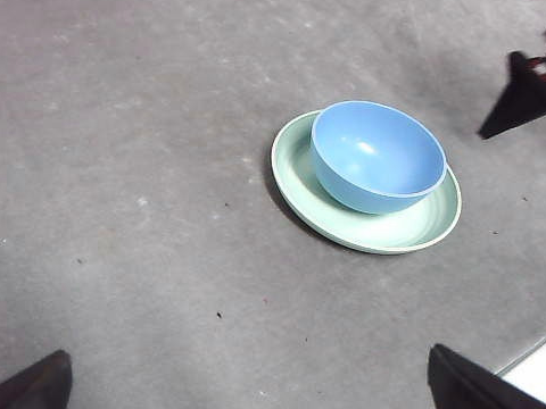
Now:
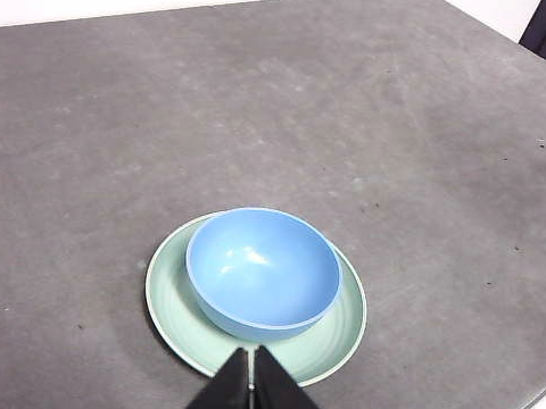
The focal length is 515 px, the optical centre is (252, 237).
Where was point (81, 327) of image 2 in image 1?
[80, 261]
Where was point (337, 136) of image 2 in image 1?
[346, 77]
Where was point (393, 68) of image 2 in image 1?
[407, 8]
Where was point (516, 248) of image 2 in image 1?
[525, 198]
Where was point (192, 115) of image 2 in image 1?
[196, 49]
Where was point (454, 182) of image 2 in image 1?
[465, 129]
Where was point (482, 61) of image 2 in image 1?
[501, 5]
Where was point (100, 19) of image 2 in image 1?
out of view
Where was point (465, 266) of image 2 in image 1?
[472, 214]
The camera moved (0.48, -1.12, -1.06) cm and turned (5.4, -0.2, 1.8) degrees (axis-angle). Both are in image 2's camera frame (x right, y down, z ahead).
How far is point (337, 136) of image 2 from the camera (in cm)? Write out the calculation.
Match in image 1: (346, 77)
Lens distortion: small
With the camera's turn undone = (346, 77) rotated by (-5.4, 0.2, -1.8) degrees = (341, 126)
Parallax in y = 126 - 136 = -10 px
Pixels from centre = 126 - 237 = -111 px
Depth = (focal length * move down - pixels from centre * move ahead) / parallax = (515 * (-1.12) - (-111) * (-1.06)) / (-10) = (-576.8 - 117.66) / (-10) = -694.46 / (-10) = 69.4 cm
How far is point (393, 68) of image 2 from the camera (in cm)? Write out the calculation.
Match in image 1: (407, 8)
Lens distortion: small
With the camera's turn undone = (407, 8) rotated by (-5.4, 0.2, -1.8) degrees = (397, 59)
Parallax in y = 59 - 68 = -9 px, too small to triangulate
Estimated depth ≈ 85.8 cm
